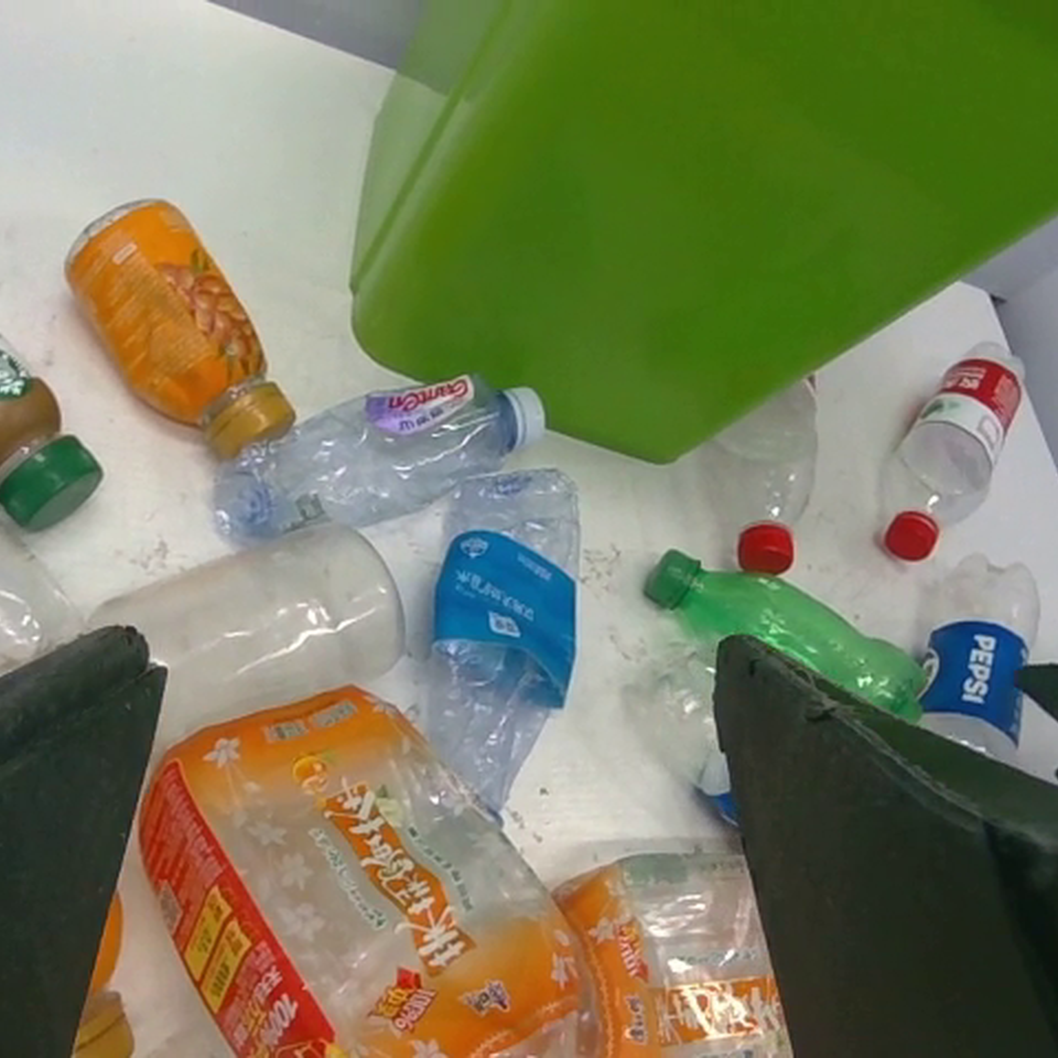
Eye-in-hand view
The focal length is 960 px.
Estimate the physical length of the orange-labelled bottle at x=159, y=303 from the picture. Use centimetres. ~11.5 centimetres
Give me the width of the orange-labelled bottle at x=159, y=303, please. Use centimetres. ~6.2 centimetres
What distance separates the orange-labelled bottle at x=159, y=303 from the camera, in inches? ~16.3 inches
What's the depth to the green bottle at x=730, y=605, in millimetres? ~528 millimetres
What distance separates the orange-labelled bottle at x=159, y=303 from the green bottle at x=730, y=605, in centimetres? ~33.3 centimetres
